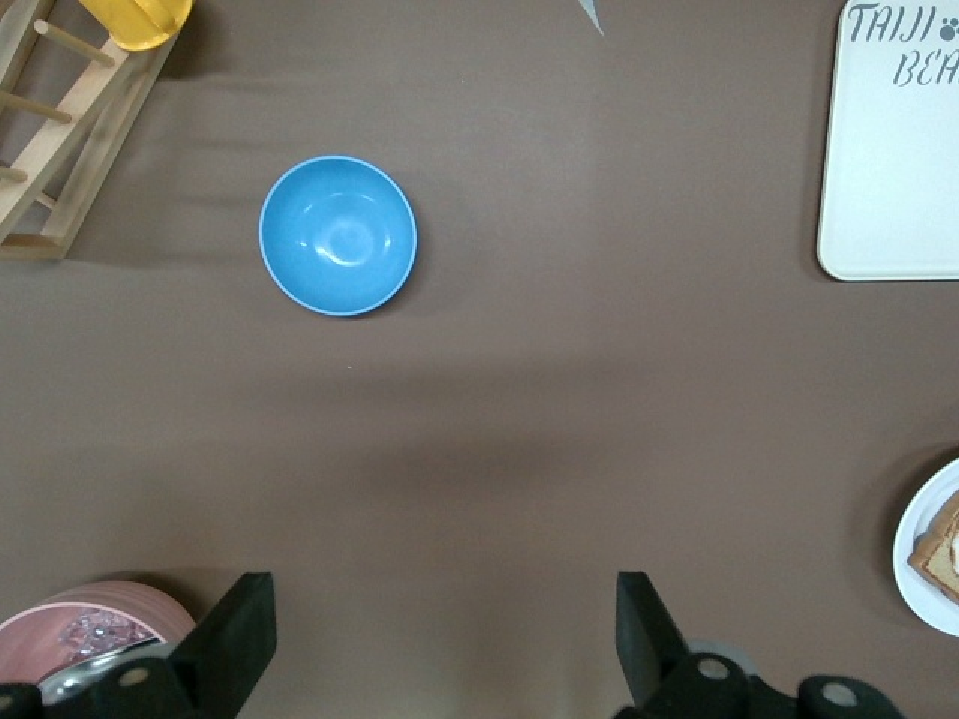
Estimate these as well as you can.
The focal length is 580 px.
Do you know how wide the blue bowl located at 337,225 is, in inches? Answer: 5.3 in
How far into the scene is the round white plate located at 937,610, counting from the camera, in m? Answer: 0.611 m
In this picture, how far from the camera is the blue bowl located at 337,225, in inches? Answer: 20.9 in
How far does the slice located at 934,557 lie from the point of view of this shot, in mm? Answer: 594 mm
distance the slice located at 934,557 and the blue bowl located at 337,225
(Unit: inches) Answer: 27.0 in
